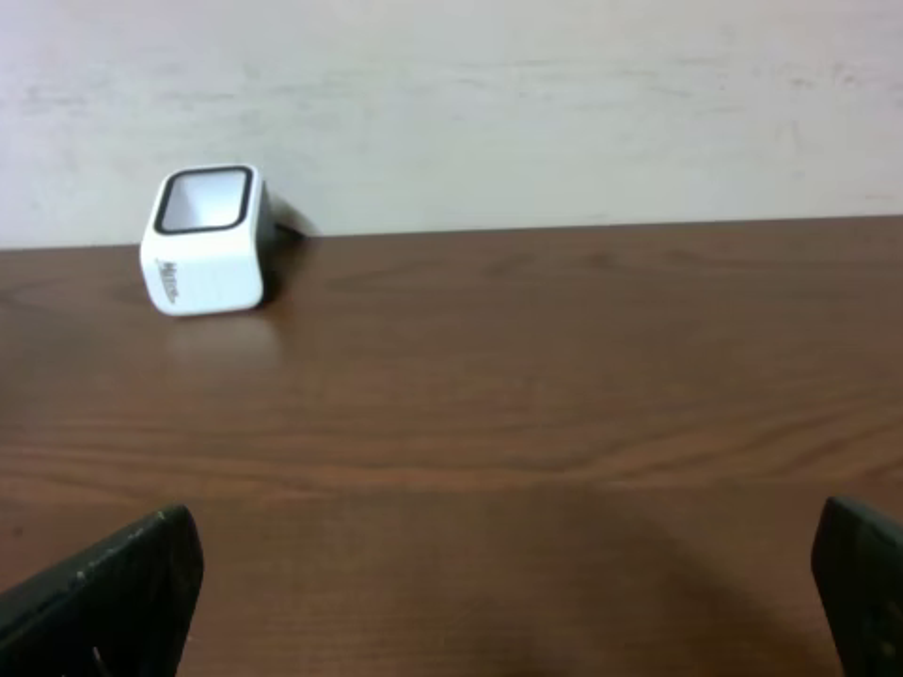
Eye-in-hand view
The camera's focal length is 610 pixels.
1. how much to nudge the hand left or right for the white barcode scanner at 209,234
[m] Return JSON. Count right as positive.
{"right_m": -0.226}
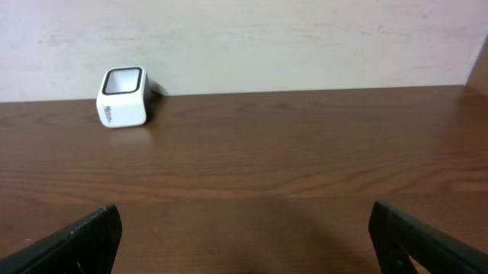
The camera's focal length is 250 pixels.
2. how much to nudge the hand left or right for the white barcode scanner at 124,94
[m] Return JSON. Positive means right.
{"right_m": -0.226}
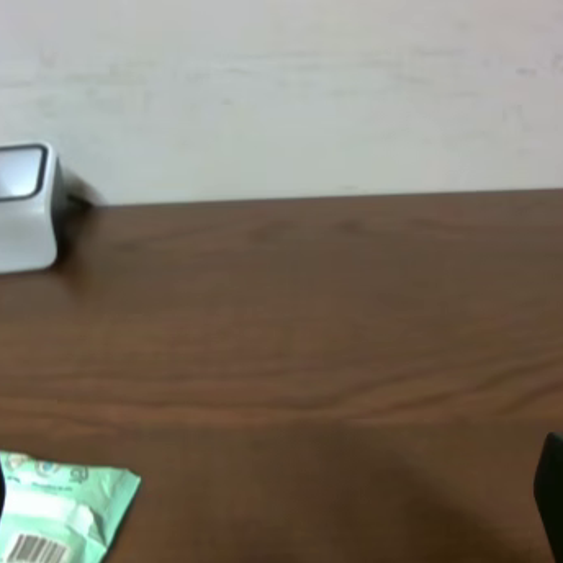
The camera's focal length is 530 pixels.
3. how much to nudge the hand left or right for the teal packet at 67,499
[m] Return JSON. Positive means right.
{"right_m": -0.094}
